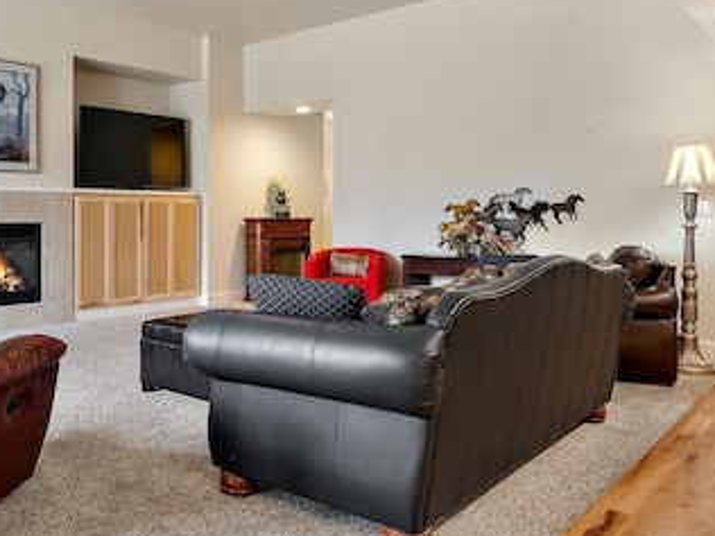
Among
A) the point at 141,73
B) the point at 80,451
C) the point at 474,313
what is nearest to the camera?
the point at 474,313

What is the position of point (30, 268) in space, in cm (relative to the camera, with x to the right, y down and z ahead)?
(-299, 0, 577)

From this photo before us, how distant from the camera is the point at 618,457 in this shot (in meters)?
3.12

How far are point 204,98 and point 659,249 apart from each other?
4.69 meters

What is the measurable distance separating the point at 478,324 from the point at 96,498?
1.49m

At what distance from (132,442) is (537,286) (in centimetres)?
186

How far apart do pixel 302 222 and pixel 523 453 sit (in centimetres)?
560

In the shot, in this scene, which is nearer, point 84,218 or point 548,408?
point 548,408

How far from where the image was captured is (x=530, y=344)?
2.51 m

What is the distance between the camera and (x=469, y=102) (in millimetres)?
6064

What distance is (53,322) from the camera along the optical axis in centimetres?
592

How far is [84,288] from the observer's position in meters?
6.21

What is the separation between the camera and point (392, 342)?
1974 millimetres

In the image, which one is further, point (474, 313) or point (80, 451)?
point (80, 451)

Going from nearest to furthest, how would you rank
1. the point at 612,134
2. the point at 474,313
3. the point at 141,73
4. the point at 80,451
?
the point at 474,313, the point at 80,451, the point at 612,134, the point at 141,73

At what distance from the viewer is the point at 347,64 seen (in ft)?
22.3

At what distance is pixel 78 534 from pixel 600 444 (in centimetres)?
230

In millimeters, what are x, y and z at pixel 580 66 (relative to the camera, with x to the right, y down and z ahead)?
(1722, -1613, 5511)

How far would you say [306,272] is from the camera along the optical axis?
6657 millimetres

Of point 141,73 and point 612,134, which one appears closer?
point 612,134

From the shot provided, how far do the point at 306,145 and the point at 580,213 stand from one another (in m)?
4.01

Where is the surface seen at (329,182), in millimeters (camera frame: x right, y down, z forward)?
(-449, -1262, 9636)

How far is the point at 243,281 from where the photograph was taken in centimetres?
775
